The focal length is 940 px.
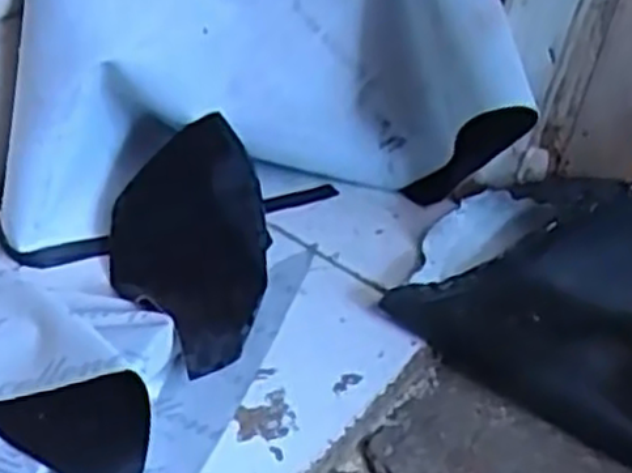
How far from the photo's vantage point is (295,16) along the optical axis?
30.92 inches

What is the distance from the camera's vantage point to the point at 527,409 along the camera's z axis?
716mm

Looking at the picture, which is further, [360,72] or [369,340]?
[360,72]

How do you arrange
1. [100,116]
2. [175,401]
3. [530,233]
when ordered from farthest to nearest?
[530,233], [100,116], [175,401]

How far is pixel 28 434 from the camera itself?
59.3 centimetres

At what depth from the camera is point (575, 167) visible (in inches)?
32.15

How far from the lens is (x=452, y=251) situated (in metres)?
0.815

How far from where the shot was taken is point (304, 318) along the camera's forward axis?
2.444 feet

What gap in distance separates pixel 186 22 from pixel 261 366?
27.0 centimetres

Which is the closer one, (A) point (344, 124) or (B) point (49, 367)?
(B) point (49, 367)

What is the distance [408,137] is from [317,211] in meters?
0.106

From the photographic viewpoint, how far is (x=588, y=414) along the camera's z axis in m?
0.710

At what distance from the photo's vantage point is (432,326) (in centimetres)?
73.7

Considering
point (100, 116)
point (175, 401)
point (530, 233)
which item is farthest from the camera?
point (530, 233)

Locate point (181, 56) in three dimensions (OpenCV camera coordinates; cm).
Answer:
(-10.5, -14.0, 72.0)

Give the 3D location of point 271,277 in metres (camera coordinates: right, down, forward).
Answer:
(-0.036, 0.033, 0.760)

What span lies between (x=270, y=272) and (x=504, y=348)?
0.189 m

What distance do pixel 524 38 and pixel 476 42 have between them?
63mm

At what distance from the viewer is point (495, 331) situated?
0.735 metres

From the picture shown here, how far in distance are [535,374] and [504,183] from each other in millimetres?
179

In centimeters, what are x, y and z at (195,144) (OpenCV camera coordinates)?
(-9.8, -7.5, 76.0)

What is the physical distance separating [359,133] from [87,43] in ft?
0.844
